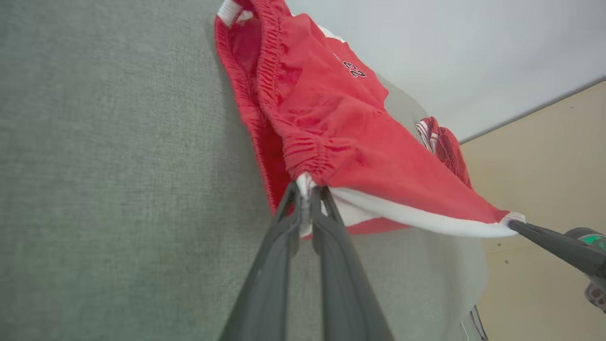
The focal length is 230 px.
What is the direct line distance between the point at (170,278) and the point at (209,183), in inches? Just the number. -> 2.2
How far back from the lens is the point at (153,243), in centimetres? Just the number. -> 11.4
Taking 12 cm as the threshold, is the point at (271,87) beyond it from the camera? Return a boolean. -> true
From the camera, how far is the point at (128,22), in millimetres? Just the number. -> 144
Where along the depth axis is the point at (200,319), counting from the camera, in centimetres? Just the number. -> 11.8
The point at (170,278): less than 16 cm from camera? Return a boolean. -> true
